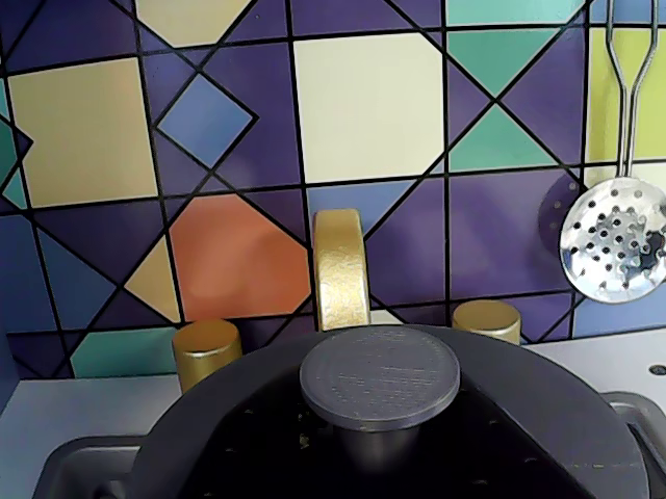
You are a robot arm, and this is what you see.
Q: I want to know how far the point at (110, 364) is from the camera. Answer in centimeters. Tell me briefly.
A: About 31.8 centimetres from the camera.
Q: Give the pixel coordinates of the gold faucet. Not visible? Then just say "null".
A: (341, 268)
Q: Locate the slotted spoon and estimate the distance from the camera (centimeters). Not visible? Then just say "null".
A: (614, 238), 29.7 centimetres
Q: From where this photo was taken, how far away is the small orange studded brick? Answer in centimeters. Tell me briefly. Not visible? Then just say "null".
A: null
